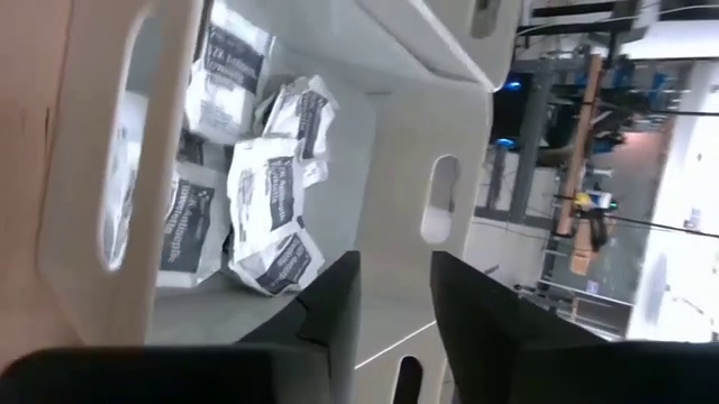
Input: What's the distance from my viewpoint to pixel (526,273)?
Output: 351.4 centimetres
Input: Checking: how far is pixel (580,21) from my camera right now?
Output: 240.5 centimetres
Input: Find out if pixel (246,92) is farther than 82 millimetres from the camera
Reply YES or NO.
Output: YES
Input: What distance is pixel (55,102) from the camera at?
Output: 11.0 centimetres
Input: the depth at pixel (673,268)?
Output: 296.4 centimetres
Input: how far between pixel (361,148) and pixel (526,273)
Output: 369.0 centimetres
